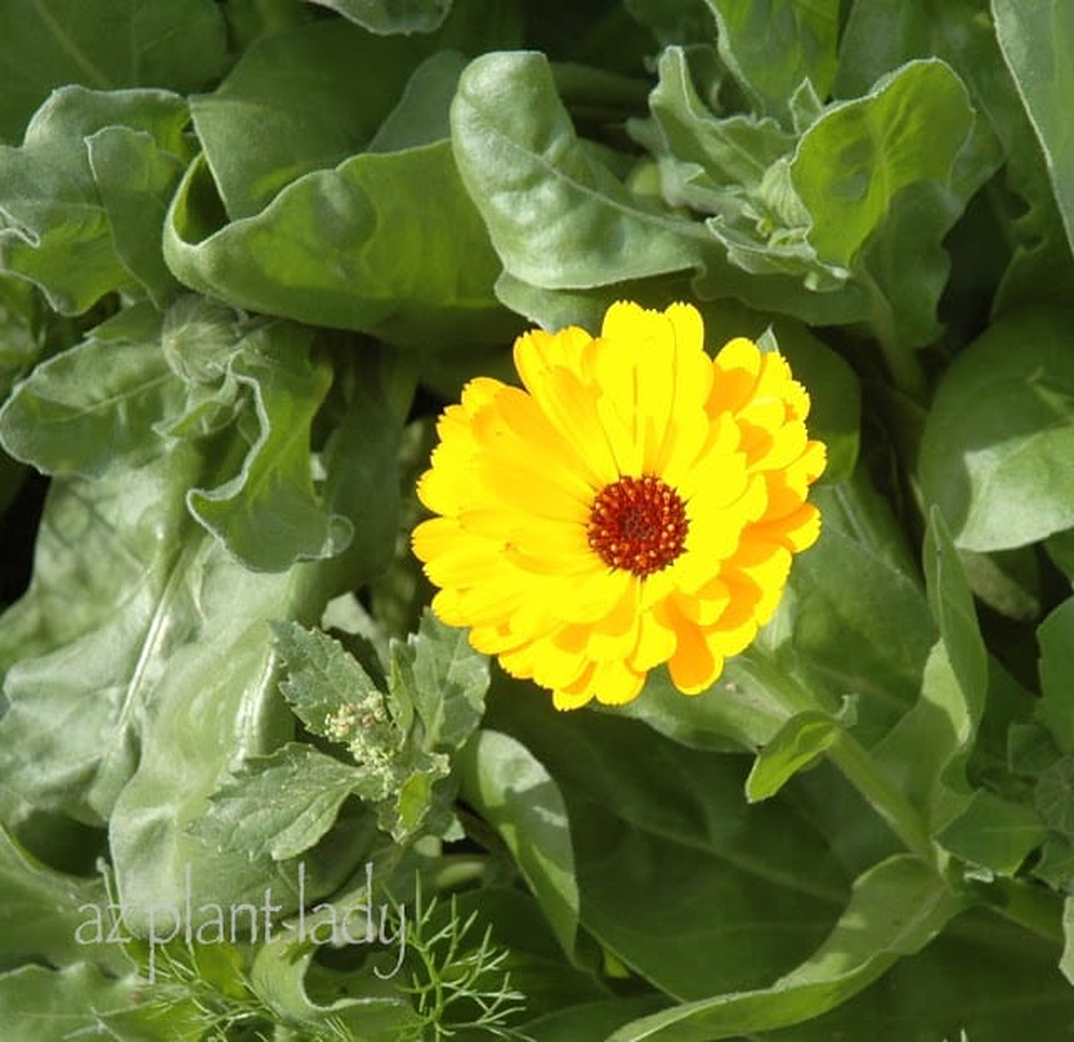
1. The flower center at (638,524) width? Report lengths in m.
0.014 m
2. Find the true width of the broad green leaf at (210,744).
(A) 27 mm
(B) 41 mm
(B)
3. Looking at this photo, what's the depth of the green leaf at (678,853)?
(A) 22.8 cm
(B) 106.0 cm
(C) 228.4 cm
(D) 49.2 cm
(D)
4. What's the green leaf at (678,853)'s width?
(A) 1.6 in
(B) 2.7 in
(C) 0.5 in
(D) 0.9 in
(A)
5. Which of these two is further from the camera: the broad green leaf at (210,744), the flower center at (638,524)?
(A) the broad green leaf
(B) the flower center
(A)
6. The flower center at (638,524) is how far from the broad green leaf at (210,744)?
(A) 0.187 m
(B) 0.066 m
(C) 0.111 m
(C)
